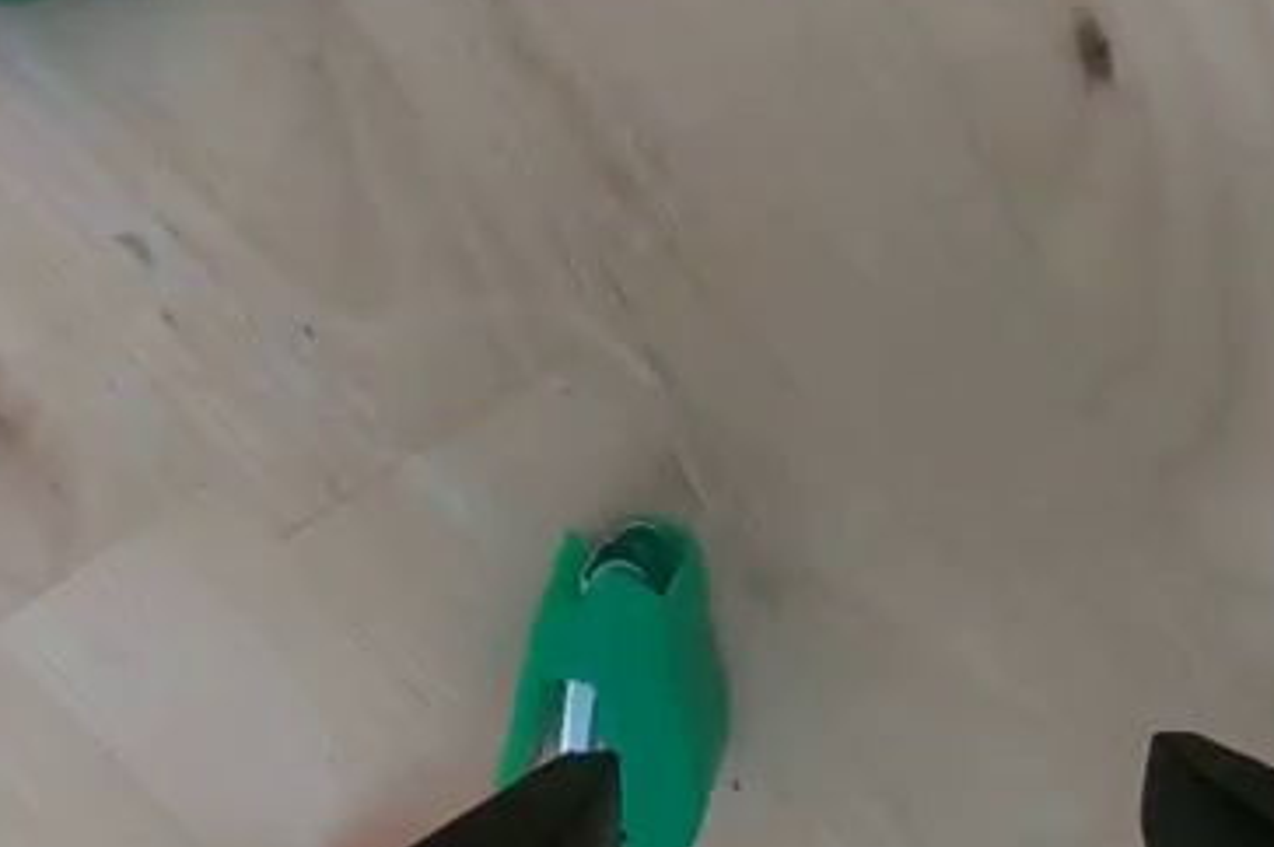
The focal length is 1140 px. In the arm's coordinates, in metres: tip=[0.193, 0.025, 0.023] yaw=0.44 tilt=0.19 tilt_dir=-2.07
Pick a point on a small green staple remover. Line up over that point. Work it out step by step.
Small green staple remover: at (617, 691)
Going straight down, the gripper lands at: (896, 625)
Offset right in the image ~ -0.029 m
Offset up in the image ~ 0.000 m
Image right, in the arm's axes = (cos(yaw), sin(yaw)) = (cos(0.44), sin(0.44)) = (0.905, 0.426)
Image up, in the arm's axes = (-sin(yaw), cos(yaw)) = (-0.426, 0.905)
Move = offset right * image right + offset up * image up = -0.029 * (0.905, 0.426) + 0.000 * (-0.426, 0.905) = (-0.026, -0.012) m
Target = tip + move = (0.193, 0.025) + (-0.026, -0.012) = (0.167, 0.013) m
Distance to move = sqrt((-0.026)**2 + (-0.012)**2) = 0.029 m
Lined up before moving (within 0.02 m)? 0.029 >= 0.02, so no
